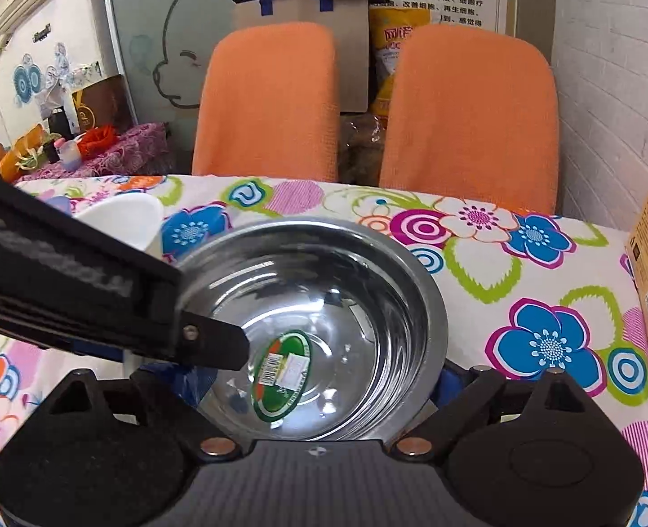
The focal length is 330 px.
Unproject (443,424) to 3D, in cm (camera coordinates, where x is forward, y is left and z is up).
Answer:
(6.4, -2.6, -3.5)

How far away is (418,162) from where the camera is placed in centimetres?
65.1

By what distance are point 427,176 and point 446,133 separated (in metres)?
0.10

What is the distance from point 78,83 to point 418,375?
216.1cm

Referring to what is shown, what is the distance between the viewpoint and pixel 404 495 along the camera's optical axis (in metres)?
0.04

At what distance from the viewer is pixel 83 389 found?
68 mm

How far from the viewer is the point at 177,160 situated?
4.995ft

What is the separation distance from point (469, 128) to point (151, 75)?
1.41 m

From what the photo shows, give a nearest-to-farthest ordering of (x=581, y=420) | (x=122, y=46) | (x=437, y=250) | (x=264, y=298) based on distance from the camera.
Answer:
(x=581, y=420), (x=264, y=298), (x=437, y=250), (x=122, y=46)

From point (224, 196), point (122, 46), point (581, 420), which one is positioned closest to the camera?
point (581, 420)

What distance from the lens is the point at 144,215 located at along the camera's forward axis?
0.757 ft

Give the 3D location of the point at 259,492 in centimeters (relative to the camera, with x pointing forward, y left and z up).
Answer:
(4.4, 1.0, -3.6)

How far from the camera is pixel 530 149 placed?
0.56 m

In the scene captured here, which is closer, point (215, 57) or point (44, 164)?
point (215, 57)

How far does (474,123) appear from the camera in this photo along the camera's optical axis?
58.8 centimetres

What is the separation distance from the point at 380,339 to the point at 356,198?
0.17 metres

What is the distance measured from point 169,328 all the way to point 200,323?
1.5 centimetres

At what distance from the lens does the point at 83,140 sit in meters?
1.14

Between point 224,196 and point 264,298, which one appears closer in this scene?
point 264,298

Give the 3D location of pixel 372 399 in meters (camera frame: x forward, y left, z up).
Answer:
(0.130, -0.020, -0.056)

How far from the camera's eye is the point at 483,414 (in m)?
0.07

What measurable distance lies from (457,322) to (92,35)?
198.8 centimetres

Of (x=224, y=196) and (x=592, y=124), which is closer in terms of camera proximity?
(x=224, y=196)
